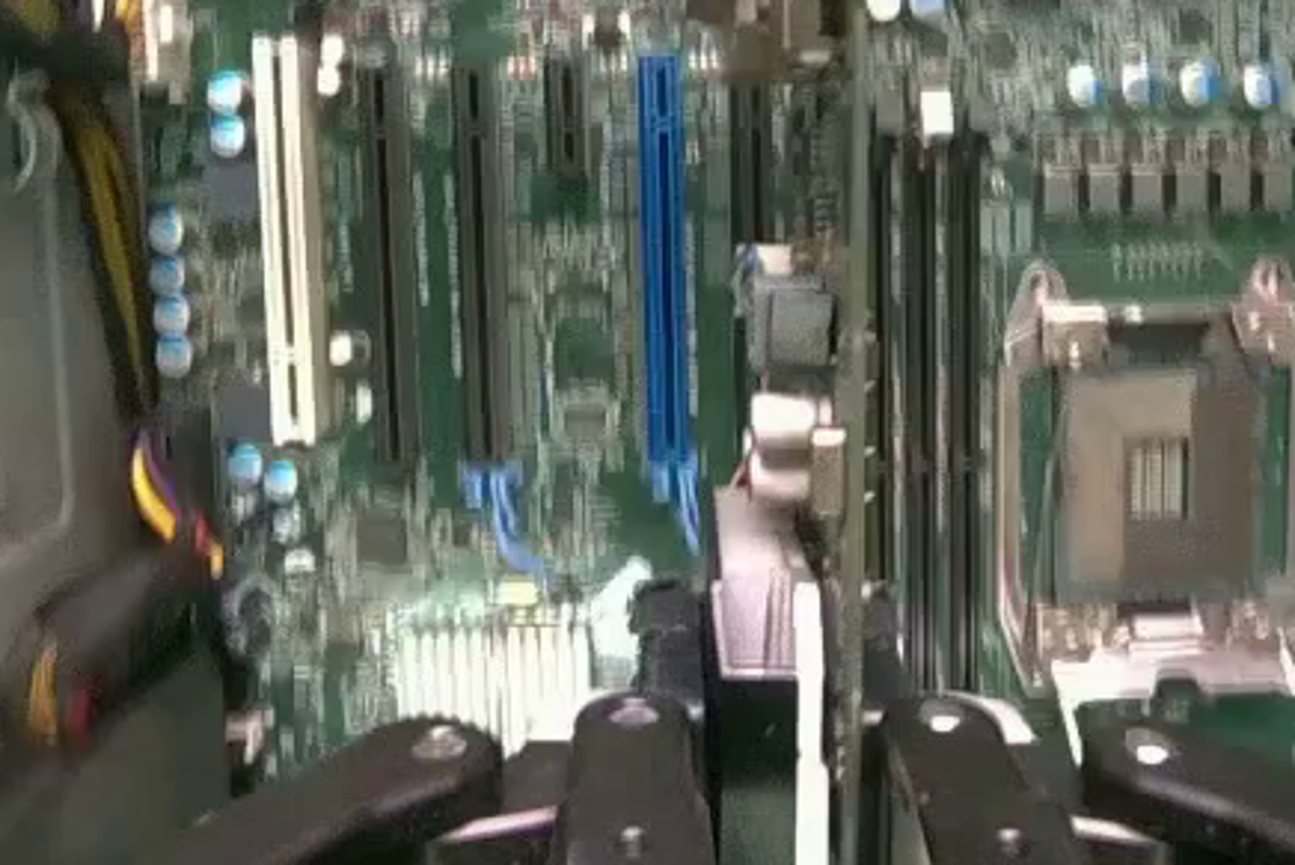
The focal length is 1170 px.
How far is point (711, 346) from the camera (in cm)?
26.7
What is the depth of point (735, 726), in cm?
11.5
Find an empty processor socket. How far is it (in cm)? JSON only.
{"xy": [1147, 465], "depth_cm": 27.5}
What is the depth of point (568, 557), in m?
0.269
